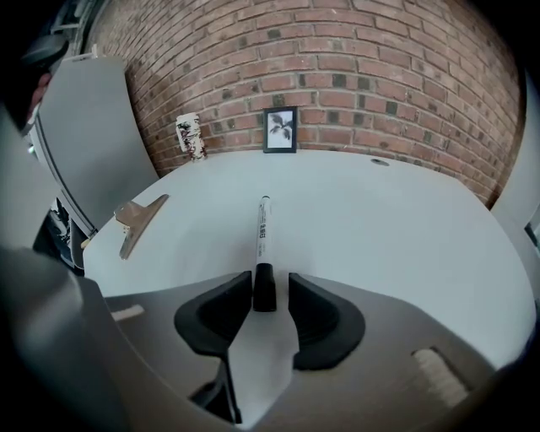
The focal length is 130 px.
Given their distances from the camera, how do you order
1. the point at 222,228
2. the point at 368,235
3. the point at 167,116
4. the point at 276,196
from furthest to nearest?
the point at 167,116
the point at 276,196
the point at 222,228
the point at 368,235

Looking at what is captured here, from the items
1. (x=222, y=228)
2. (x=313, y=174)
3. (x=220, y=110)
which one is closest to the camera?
(x=222, y=228)

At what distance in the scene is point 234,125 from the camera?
0.41 meters

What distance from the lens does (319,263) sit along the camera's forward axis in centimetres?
11.3

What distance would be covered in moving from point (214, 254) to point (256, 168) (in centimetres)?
23.6

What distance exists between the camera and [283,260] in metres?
0.12

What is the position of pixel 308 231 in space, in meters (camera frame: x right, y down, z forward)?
(0.045, 0.023, 0.144)

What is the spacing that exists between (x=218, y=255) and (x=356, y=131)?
483 millimetres

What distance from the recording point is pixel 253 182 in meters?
0.25

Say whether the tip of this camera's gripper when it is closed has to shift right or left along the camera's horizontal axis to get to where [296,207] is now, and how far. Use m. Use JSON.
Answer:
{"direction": "right", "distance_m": 0.045}

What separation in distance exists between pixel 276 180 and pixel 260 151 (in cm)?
24.4

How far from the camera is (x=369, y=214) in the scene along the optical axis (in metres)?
0.15

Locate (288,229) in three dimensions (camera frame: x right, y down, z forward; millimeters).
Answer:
(22, 21, 150)

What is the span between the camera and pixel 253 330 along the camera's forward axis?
0.08 m

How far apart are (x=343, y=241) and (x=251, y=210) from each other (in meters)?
0.13

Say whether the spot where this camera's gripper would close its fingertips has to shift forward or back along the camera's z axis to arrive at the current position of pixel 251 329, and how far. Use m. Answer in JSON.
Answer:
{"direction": "back", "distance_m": 0.030}

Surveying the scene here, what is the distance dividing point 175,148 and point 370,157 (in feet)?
2.82

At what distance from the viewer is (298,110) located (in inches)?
13.06

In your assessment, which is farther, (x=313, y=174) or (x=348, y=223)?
(x=313, y=174)

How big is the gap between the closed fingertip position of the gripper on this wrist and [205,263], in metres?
0.07

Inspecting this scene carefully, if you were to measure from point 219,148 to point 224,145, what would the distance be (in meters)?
0.03

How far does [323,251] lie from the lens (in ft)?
0.40

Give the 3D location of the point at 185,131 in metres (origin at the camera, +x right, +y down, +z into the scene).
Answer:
(-0.296, -0.282, 0.353)

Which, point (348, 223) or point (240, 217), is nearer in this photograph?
point (348, 223)

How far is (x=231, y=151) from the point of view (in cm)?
48.6

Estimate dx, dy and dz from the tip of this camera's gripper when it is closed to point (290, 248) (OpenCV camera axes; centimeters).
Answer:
(2.9, -1.5, 2.3)

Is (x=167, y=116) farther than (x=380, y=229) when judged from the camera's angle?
Yes
